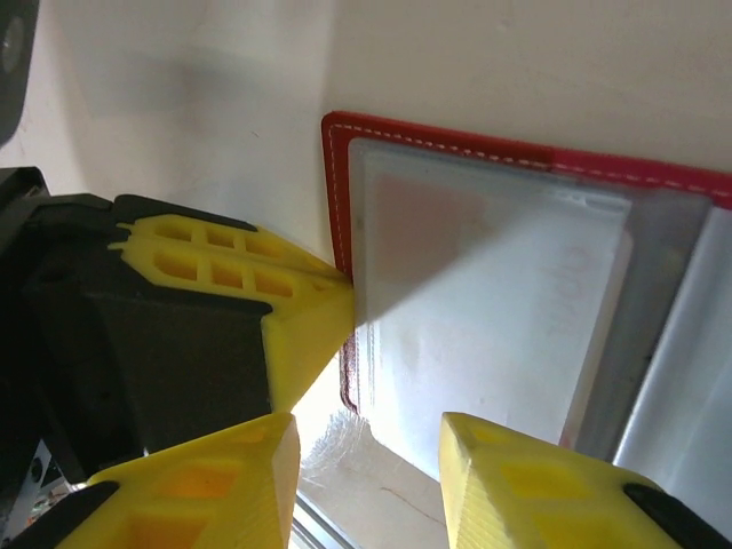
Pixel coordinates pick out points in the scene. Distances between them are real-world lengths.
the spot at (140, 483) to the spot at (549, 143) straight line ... 9 centimetres
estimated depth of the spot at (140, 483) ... 6 centimetres
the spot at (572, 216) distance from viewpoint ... 8 centimetres
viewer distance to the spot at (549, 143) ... 8 centimetres
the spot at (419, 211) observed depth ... 10 centimetres
